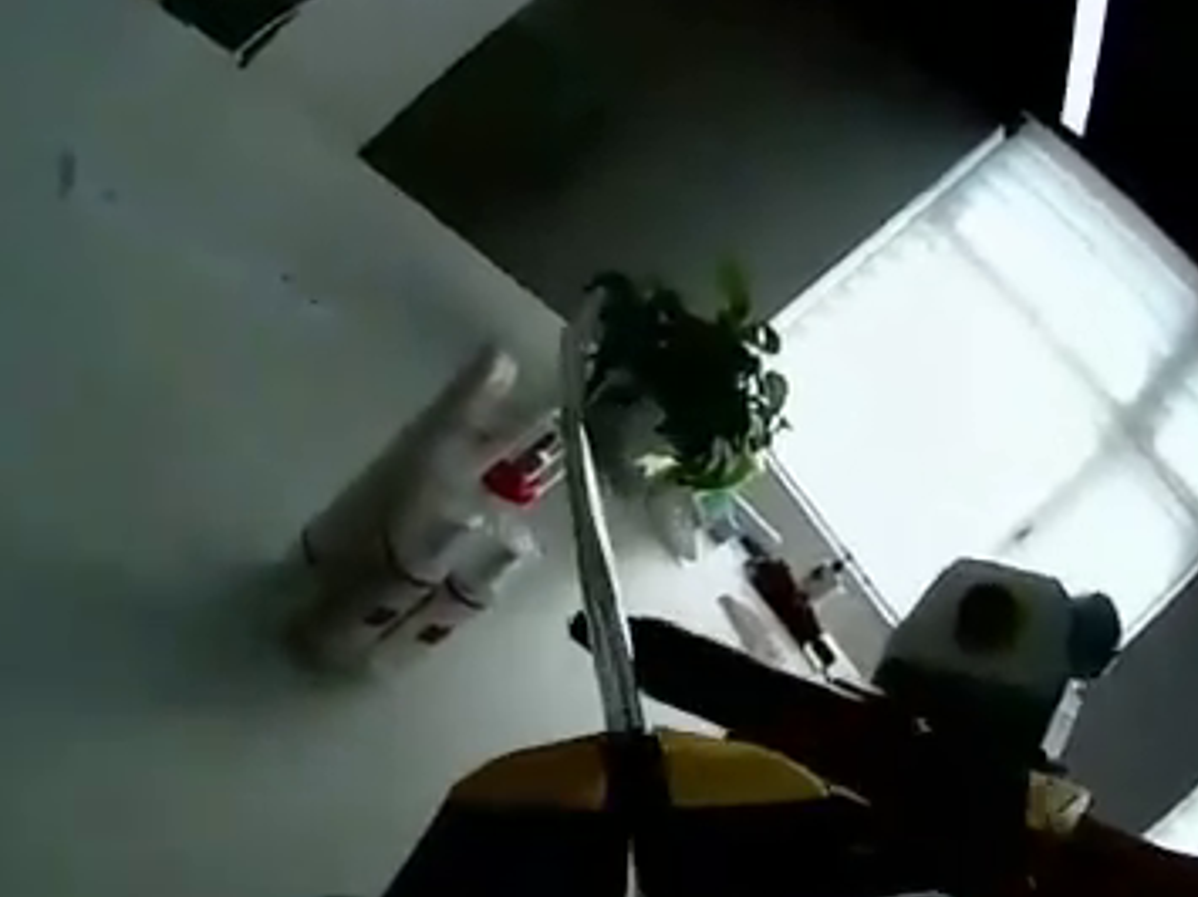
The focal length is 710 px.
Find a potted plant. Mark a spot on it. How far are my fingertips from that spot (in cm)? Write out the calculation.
Where the fingertips would meet: pixel (613, 683), depth: about 12.4 cm
Potted plant: pixel (700, 372), depth: about 107.7 cm
Forward = object depth - fingertip depth = 107.7 - 12.4 = 95.3 cm
Right of the fingertips: about 11.2 cm
Down from the fingertips: about -10.6 cm
Distance = sqrt(forward^2 + right^2 + down^2) = sqrt(95.3^2 + 11.2^2 + (-10.6)^2) = 96.5 cm
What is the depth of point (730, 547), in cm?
152.5
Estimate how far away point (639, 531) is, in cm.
100.4
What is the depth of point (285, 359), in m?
0.50
